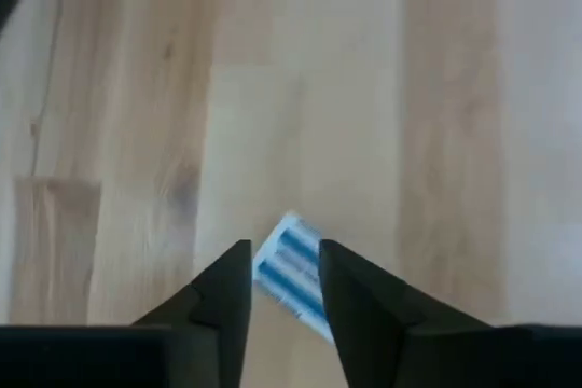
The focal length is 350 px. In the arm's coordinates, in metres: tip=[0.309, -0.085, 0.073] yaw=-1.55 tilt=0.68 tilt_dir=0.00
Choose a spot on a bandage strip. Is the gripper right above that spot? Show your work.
Bandage strip: at (288, 273)
Spot straight below the gripper: (279, 272)
Error right in the picture: about 0.004 m
Error up in the picture: about 0.000 m
Picture right, in the arm's axes = (cos(yaw), sin(yaw)) = (cos(-1.55), sin(-1.55)) = (0.021, -1.000)
Picture up, in the arm's axes = (-sin(yaw), cos(yaw)) = (1.000, 0.021)
Move = error right * picture right + error up * picture up = 0.004 * (0.021, -1.000) + 0.000 * (1.000, 0.021) = (0.000, -0.004) m
Goal = tip + move = (0.309, -0.085) + (0.000, -0.004) = (0.309, -0.089) m
Distance to move = sqrt(0.000^2 + (-0.004)^2) = 0.004 m
Lined up (within 0.02 m)? 0.004 < 0.02, so yes
